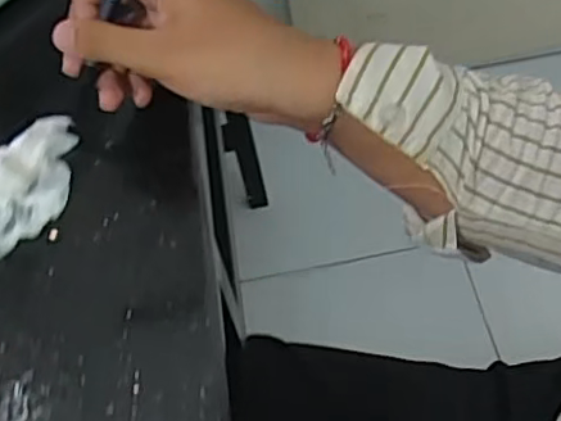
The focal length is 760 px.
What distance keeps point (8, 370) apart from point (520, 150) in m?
0.249

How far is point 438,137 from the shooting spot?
1.167 feet

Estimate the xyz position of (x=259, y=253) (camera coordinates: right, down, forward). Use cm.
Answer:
(-3.0, 7.1, 127.2)

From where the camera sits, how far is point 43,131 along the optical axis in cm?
38.1

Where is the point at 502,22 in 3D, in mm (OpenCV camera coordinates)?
(425, -358, 1420)

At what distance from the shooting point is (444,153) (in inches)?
14.13

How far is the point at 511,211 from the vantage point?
374mm

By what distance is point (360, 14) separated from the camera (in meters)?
1.429

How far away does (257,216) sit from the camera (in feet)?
4.310

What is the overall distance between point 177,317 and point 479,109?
0.559 feet

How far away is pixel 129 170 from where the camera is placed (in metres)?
0.417

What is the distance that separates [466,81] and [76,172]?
196mm

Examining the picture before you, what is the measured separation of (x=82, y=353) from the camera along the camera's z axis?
315 mm

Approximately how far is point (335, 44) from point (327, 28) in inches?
45.77

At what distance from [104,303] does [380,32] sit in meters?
1.241

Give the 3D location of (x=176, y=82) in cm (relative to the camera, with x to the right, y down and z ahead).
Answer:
(-4.5, -5.7, 34.4)

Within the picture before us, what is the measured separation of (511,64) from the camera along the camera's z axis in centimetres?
148.9

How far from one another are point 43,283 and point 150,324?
0.055 meters
